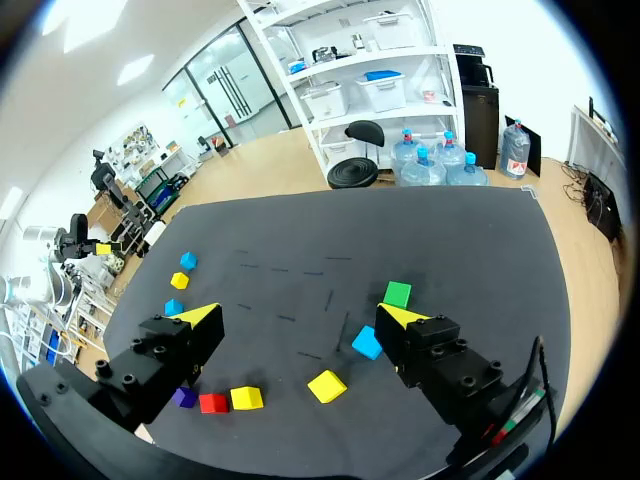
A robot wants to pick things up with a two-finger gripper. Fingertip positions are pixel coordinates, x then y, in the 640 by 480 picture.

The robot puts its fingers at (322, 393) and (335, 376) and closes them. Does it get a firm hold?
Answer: No

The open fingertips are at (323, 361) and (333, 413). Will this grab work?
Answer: Yes

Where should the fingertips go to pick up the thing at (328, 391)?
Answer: [[314, 399], [347, 373]]

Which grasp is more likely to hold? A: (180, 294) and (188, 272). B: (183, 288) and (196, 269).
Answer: A

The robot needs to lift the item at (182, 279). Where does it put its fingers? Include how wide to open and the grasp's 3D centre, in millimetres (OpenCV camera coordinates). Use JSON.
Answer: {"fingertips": [[176, 292], [188, 273]], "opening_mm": 59, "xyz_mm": [-304, 123, 446]}

